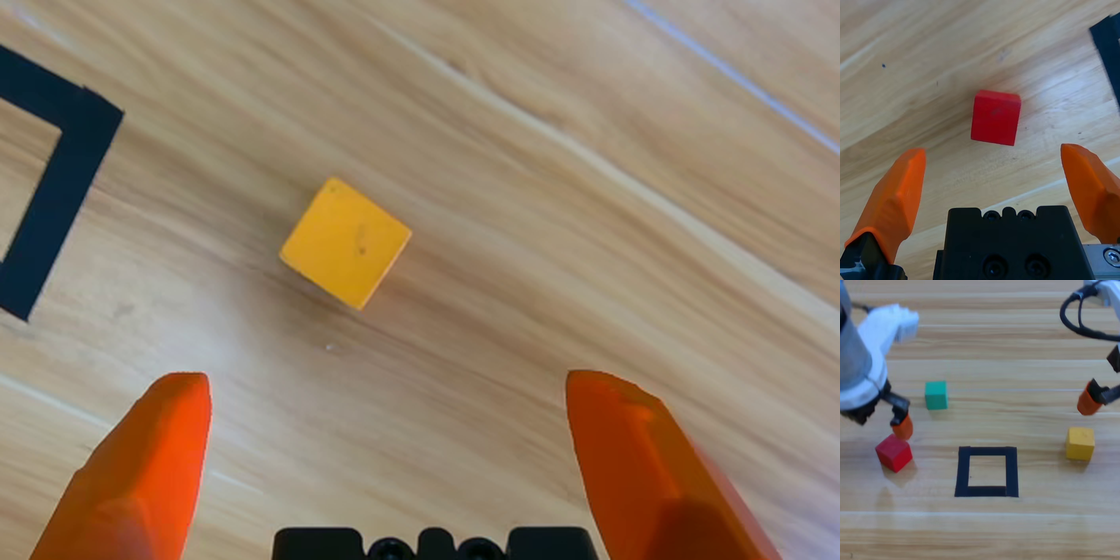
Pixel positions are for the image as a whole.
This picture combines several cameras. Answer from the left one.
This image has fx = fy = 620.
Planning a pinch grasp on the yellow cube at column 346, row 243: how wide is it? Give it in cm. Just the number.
4.1

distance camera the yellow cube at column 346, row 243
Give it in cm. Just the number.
25.0

